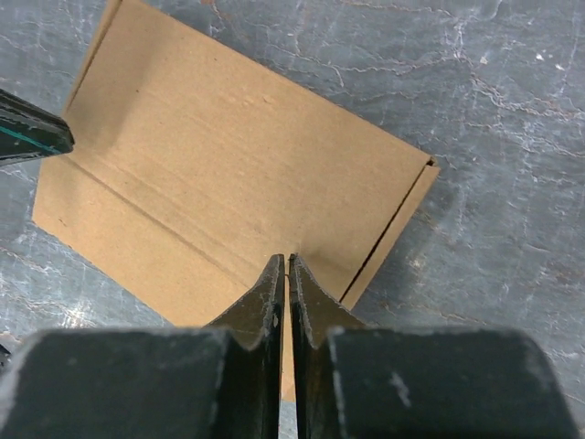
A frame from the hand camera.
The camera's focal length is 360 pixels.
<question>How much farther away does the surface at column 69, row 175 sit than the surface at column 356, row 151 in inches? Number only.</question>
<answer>1.5</answer>
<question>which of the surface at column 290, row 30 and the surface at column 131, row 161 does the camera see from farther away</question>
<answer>surface at column 290, row 30</answer>
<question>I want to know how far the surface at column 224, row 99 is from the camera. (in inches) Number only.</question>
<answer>6.6</answer>
